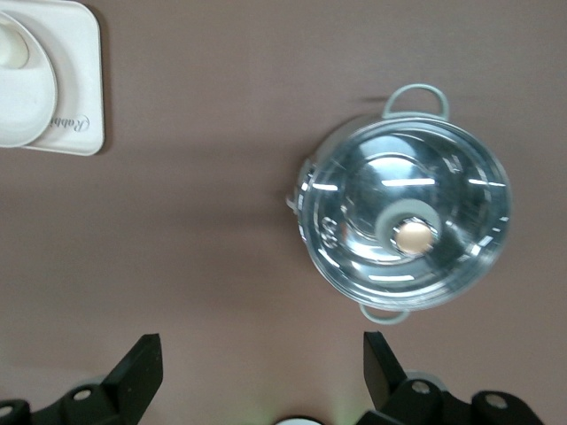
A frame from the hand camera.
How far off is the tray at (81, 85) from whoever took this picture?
Looks like 52.0 centimetres.
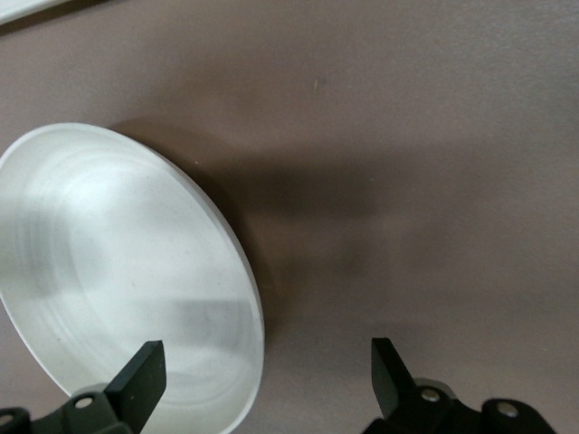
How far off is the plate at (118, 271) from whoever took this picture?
Looks like 21.7 centimetres.
